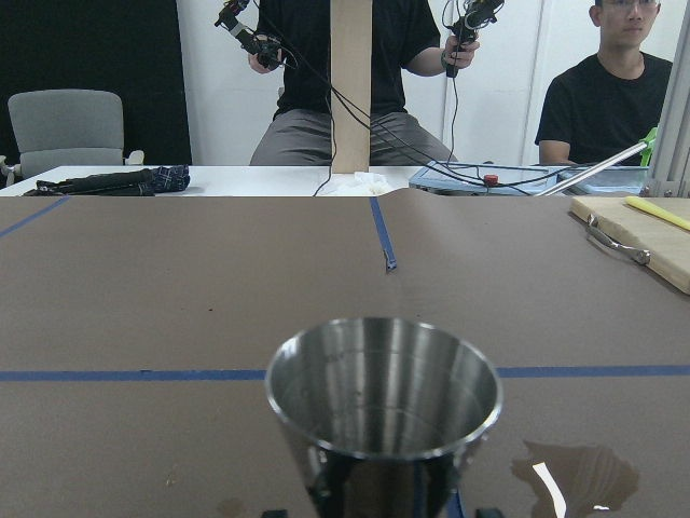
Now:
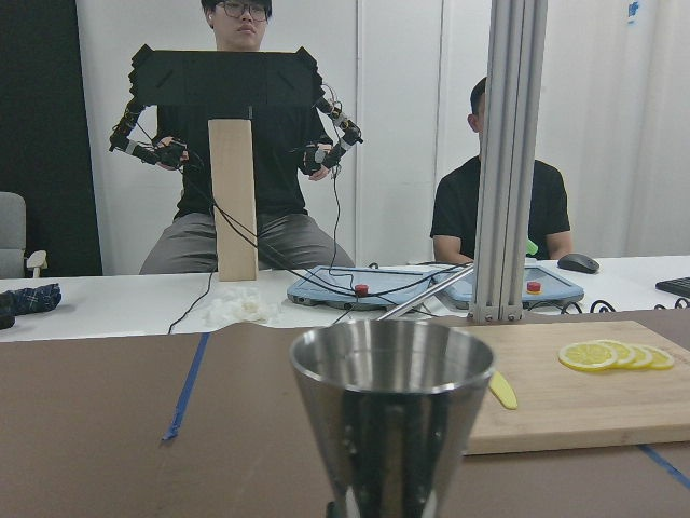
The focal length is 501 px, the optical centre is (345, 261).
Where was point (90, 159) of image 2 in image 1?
[181, 59]
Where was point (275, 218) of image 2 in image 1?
[378, 116]
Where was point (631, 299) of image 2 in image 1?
out of view
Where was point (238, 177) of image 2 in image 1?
[358, 63]
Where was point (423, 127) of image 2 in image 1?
[523, 28]
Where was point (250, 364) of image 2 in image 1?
[433, 220]
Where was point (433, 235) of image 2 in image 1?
[540, 141]
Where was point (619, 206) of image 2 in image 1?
out of view
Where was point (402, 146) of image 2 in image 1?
[499, 49]
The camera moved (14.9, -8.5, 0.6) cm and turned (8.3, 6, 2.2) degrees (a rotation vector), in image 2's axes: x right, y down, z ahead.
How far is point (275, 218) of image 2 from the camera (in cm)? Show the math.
In image 1: (378, 116)
Lens distortion: small
Corrected for the turn = (378, 116) rotated by (-8.3, -6, -2.2) degrees = (321, 192)
Shift in x = 321 - 275 = 46 px
Pixels from centre = 321 - 345 = -24 px
Depth = (focal length · move right - pixels from centre · move ahead) / shift = (501 · 14.9 - (-24) · 0.6) / 46 = (7464.9 - (-14.4)) / 46 = 7479.3 / 46 = 162.6 cm
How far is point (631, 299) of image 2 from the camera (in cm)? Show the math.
In image 1: out of view, so can't triangulate
Depth ≈ 112.2 cm
